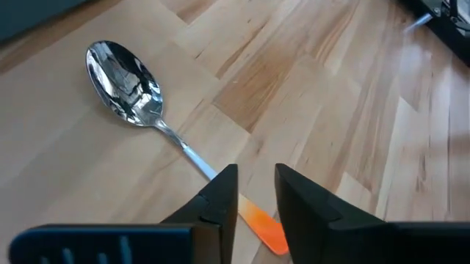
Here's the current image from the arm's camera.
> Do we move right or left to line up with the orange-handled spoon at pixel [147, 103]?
For the orange-handled spoon at pixel [147, 103], it's left.
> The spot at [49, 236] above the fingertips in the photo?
No.
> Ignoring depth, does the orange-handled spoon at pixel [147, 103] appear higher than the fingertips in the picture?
Yes.
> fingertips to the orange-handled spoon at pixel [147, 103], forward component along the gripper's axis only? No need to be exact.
Approximately 4 cm.
